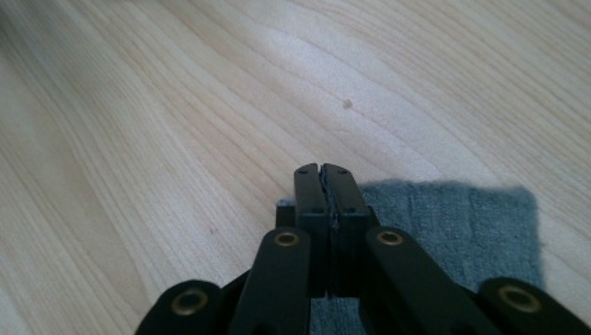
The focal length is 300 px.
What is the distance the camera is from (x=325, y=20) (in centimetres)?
13.7

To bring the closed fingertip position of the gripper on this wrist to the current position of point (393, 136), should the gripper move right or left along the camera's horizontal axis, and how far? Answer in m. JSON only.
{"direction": "right", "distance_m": 0.031}

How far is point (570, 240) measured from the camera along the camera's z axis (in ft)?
0.363

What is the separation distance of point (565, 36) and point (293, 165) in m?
0.129

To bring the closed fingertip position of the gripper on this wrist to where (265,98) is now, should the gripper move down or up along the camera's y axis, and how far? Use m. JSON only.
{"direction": "up", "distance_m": 0.036}

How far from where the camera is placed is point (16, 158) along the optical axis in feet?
0.428

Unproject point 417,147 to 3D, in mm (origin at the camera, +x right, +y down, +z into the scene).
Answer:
(49, -8, 121)

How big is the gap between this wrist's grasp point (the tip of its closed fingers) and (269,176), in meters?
0.021

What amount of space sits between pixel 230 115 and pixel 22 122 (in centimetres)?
9.4

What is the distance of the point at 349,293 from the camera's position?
7.6 cm

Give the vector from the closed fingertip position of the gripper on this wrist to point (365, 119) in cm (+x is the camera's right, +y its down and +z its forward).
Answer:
(2.0, -2.6, 1.3)

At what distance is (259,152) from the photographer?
0.408 feet

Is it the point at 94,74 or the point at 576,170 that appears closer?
the point at 576,170

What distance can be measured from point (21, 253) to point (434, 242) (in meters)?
0.155

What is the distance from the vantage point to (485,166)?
118 mm

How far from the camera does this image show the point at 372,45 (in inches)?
5.23

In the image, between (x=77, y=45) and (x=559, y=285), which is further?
(x=77, y=45)

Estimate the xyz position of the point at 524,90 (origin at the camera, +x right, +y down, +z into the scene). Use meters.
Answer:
(0.095, -0.032, 0.124)

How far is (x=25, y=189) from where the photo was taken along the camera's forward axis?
127 millimetres

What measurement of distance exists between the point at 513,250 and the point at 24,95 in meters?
0.213

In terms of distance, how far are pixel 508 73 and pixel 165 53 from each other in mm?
150

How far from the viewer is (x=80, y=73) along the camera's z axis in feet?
0.452

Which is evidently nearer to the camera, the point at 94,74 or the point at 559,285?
the point at 559,285

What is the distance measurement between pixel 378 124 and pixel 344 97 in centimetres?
1.8

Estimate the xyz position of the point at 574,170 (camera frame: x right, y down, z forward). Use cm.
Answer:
(10.8, 0.1, 11.6)
